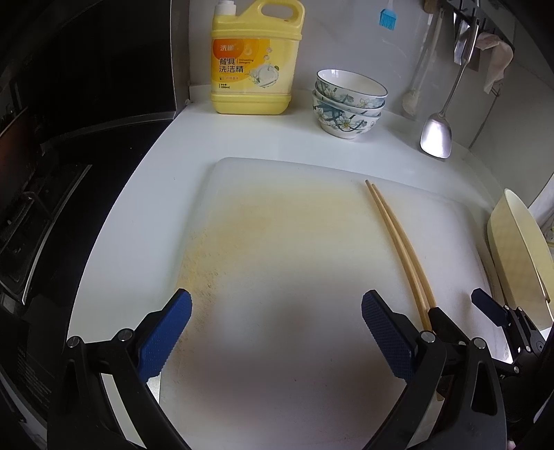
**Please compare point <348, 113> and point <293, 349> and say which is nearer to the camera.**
Point <293, 349>

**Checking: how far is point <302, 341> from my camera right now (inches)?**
4.9 in

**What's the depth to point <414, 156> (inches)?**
13.1 in

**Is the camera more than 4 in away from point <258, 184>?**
Yes

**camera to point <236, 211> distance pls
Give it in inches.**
7.2 in

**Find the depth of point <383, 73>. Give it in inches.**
11.8 in

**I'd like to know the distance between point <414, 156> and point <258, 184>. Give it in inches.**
13.1 in

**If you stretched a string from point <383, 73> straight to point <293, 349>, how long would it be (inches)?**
18.9 in

